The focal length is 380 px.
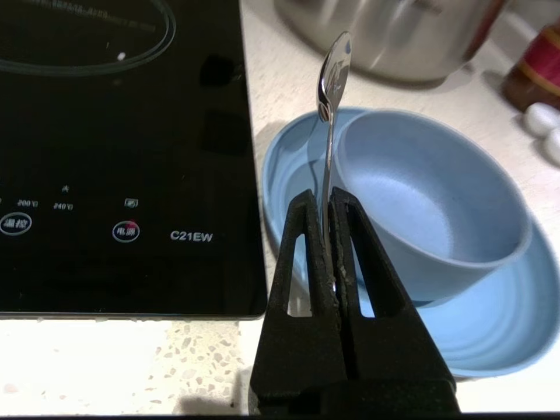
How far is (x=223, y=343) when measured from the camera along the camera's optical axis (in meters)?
0.172

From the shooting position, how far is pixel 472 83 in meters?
0.461

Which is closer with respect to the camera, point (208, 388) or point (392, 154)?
point (208, 388)

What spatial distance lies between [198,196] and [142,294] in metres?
0.067

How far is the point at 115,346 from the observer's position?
0.526 feet

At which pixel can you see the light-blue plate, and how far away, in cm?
(503, 326), 21.5 cm

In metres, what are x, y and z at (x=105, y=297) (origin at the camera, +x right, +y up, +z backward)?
(-0.077, -0.039, -0.169)

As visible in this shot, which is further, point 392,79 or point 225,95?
point 392,79

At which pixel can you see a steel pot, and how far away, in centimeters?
(386, 34), 35.1 centimeters

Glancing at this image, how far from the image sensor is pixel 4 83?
0.784 ft

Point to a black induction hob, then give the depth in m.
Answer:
[83, 146], 0.223 m

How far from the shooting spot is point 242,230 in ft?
0.691

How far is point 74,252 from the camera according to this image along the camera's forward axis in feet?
0.589

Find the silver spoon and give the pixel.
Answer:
(332,81)

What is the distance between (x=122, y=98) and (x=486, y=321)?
10.64 inches

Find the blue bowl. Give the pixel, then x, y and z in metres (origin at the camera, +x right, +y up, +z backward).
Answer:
[433, 216], at (0.106, -0.005, -0.258)

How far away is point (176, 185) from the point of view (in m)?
0.221

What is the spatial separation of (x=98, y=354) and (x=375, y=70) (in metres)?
0.351

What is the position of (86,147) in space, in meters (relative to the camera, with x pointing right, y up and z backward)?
(-0.112, 0.036, -0.223)

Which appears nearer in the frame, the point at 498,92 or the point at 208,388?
the point at 208,388

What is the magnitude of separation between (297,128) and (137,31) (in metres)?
0.168

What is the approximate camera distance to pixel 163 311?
170 mm
